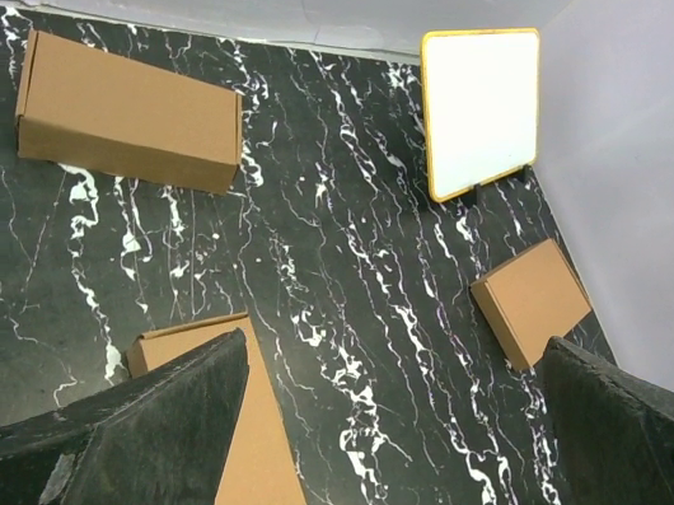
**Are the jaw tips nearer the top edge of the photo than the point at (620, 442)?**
yes

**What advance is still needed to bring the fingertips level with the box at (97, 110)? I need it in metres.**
0.308 m

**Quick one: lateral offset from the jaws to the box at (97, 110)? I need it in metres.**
0.263 m left

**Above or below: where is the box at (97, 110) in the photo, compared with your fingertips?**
above

